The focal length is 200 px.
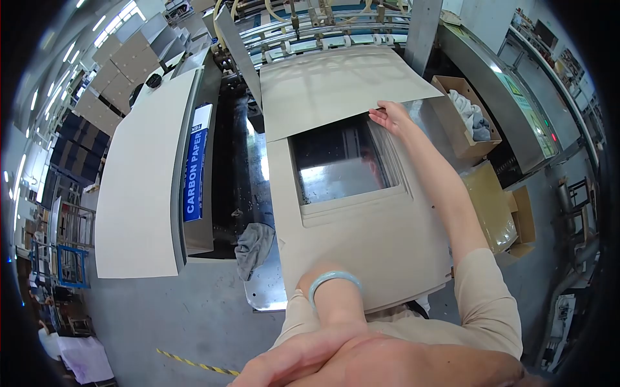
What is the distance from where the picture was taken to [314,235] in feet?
1.281

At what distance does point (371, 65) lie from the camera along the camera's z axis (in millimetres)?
501

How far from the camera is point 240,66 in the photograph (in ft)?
1.244

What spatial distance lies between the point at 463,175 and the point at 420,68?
14.75 inches

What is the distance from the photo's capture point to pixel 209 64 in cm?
50.8

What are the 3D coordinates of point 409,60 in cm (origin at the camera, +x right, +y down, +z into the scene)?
(35.9, -48.3, 51.2)

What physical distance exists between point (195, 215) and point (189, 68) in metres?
0.538

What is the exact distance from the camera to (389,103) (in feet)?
1.289

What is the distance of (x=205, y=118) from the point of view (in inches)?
13.71

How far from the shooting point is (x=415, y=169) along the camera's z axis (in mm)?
376

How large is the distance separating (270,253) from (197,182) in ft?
0.917

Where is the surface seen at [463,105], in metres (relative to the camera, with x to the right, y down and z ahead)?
(0.448, -0.265, 0.396)

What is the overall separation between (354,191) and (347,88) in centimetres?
32.2

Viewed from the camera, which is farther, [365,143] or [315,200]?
[365,143]

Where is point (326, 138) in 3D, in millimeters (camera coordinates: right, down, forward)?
(60, -197, 650)

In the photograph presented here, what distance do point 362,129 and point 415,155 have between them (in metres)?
0.334

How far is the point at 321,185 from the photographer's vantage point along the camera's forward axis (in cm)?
53.5

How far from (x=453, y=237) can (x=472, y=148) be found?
15.06 inches

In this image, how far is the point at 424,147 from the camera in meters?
0.333
